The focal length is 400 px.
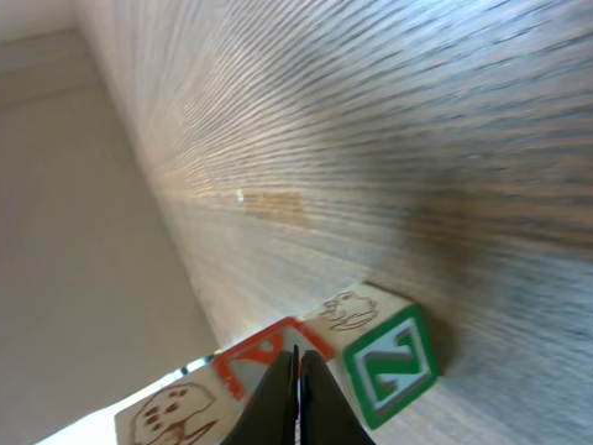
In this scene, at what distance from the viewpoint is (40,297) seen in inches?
30.15

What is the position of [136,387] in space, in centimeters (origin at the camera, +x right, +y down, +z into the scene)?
(-34.2, 35.3, 85.5)

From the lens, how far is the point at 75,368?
803 mm

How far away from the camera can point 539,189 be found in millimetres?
70

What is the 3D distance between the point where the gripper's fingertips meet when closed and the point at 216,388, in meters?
0.030

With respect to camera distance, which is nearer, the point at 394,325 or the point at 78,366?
the point at 394,325

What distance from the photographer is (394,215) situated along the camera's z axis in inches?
4.43

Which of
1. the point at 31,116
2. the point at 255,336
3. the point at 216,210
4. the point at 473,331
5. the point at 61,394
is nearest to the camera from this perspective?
the point at 473,331

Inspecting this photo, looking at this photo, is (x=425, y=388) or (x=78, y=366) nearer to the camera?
(x=425, y=388)

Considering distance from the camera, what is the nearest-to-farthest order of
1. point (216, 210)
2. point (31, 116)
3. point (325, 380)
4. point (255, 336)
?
point (325, 380) < point (255, 336) < point (216, 210) < point (31, 116)

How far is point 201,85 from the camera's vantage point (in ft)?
0.717

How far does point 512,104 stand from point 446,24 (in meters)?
0.019

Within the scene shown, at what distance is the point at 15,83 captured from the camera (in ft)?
2.430

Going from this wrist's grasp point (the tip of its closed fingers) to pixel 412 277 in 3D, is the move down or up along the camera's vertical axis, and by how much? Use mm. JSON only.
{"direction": "up", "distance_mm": 18}

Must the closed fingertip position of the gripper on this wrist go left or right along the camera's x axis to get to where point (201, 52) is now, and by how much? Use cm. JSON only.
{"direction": "left", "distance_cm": 4.6}

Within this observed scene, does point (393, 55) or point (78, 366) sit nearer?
point (393, 55)

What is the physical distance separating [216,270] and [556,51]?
0.438 meters

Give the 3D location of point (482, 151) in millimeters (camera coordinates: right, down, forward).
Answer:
(36, -14, 78)

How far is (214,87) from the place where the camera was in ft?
0.661

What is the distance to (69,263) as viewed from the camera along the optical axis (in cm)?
77.9

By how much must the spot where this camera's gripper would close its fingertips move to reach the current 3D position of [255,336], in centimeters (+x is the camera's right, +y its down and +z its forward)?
(-1.3, 0.1, 3.1)

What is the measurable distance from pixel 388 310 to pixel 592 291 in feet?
0.189

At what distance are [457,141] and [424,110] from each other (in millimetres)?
10

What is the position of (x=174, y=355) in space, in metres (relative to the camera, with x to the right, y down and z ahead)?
(-0.267, 0.292, 0.880)

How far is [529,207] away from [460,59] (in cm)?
3.0

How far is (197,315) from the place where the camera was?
88.8 cm
